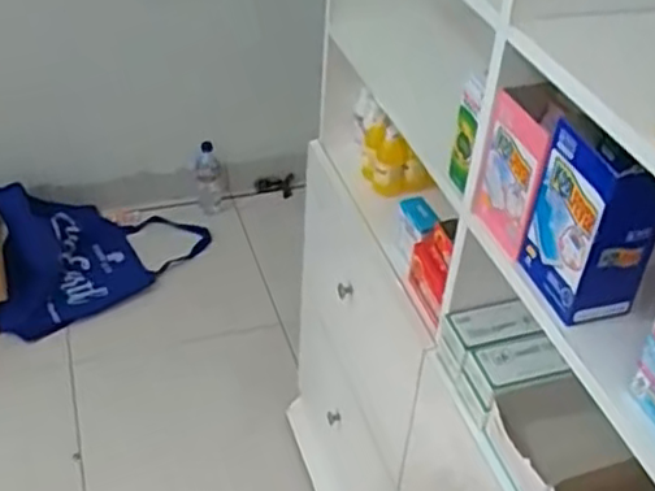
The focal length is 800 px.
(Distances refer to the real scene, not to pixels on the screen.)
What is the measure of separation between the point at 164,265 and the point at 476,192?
134.6 centimetres

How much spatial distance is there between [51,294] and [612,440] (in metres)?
1.381

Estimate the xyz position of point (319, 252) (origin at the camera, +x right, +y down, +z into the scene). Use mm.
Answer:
(-15, 13, 1485)

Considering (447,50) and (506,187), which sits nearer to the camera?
(506,187)

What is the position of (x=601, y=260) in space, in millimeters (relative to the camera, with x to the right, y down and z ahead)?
(237, 13, 688)

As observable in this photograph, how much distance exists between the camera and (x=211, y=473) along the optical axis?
1.691 meters

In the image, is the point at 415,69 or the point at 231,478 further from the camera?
the point at 231,478

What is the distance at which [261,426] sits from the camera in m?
1.758

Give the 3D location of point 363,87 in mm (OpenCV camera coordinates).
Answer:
(56, -246, 1253)

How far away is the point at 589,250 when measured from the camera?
68.0cm

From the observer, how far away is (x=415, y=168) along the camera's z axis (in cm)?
125.1

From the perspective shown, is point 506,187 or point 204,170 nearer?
point 506,187

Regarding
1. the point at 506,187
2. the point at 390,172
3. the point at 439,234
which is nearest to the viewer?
the point at 506,187

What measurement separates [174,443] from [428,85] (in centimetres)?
96.6

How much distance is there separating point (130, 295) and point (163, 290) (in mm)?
79

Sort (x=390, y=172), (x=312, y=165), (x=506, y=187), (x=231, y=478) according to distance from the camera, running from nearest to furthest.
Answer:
(x=506, y=187) < (x=390, y=172) < (x=312, y=165) < (x=231, y=478)

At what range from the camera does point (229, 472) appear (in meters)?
1.687

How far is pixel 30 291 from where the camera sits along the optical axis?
6.152 feet

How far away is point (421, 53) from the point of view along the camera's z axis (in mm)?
1227

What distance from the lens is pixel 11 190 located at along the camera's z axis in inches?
78.08

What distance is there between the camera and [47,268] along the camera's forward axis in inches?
75.25

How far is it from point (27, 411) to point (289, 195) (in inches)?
35.40

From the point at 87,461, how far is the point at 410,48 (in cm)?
109.2
